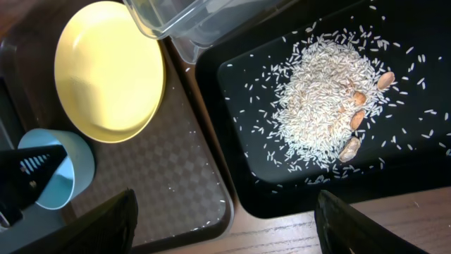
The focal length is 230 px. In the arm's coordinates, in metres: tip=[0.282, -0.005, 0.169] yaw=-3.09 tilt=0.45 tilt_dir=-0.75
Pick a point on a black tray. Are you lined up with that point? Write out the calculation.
Black tray: pixel (416, 25)
Spot straight below the gripper: (273, 140)
Offset right in the picture: about 0.125 m
Offset up in the picture: about 0.115 m
Picture right, in the arm's axes = (cos(yaw), sin(yaw)) = (cos(-3.09), sin(-3.09)) = (-0.999, -0.052)
Picture up, in the arm's axes = (-sin(yaw), cos(yaw)) = (0.052, -0.999)
Move = offset right * picture right + offset up * picture up = 0.125 * (-0.999, -0.052) + 0.115 * (0.052, -0.999) = (-0.119, -0.121) m
Goal = tip + move = (0.282, -0.005) + (-0.119, -0.121) = (0.163, -0.126) m
Distance to move = sqrt((-0.119)^2 + (-0.121)^2) = 0.170 m
Lined up (within 0.02 m)? 0.170 >= 0.02, so no
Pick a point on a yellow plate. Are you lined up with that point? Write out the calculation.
Yellow plate: pixel (110, 63)
Spot straight below the gripper: (273, 140)
Offset right in the picture: about -0.227 m
Offset up in the picture: about 0.096 m
Picture right, in the arm's axes = (cos(yaw), sin(yaw)) = (cos(-3.09), sin(-3.09)) = (-0.999, -0.052)
Picture up, in the arm's axes = (-sin(yaw), cos(yaw)) = (0.052, -0.999)
Move = offset right * picture right + offset up * picture up = -0.227 * (-0.999, -0.052) + 0.096 * (0.052, -0.999) = (0.232, -0.084) m
Goal = tip + move = (0.282, -0.005) + (0.232, -0.084) = (0.514, -0.089) m
Distance to move = sqrt(0.232^2 + (-0.084)^2) = 0.247 m
Lined up (within 0.02 m)? 0.247 >= 0.02, so no
